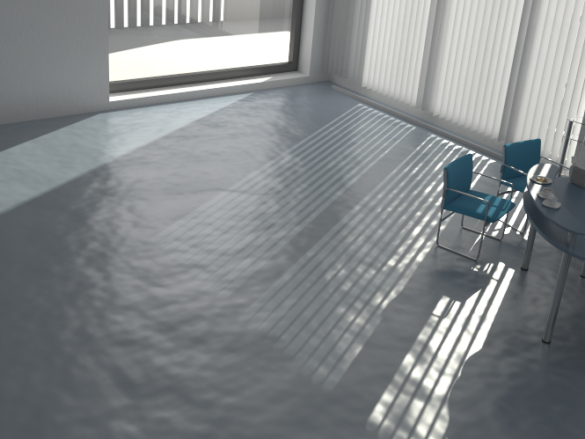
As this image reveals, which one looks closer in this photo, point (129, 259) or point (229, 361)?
point (229, 361)

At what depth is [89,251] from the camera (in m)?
6.11

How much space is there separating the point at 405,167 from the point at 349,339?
132 inches

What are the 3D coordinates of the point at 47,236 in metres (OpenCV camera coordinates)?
(-1.94, 0.13, 6.28)

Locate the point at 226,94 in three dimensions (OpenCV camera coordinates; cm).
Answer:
(-85, -162, 1009)

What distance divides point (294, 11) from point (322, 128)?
2.30 m

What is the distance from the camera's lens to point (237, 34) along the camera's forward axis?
10250 millimetres

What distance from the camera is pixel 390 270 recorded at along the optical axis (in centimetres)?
618

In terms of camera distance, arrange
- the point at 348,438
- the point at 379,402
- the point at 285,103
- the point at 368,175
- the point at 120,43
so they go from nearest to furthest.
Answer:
1. the point at 348,438
2. the point at 379,402
3. the point at 368,175
4. the point at 120,43
5. the point at 285,103

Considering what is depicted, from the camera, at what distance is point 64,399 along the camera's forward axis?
4.54 meters

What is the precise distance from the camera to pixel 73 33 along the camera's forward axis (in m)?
8.54

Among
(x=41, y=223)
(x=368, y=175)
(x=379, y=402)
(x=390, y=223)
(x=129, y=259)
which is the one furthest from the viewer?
(x=368, y=175)

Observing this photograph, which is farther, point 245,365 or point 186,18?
point 186,18

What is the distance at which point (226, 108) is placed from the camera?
956cm

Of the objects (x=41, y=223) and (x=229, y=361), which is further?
(x=41, y=223)

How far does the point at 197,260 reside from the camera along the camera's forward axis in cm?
610

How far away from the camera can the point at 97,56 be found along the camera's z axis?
8812mm

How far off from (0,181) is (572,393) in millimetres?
5134

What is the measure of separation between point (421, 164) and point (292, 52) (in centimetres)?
333

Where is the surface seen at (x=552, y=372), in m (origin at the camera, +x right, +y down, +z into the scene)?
(1.70, 1.00, 5.11)

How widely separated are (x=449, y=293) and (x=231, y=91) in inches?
203

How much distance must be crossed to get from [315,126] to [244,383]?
4.94 meters

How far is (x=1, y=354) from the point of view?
16.0 ft
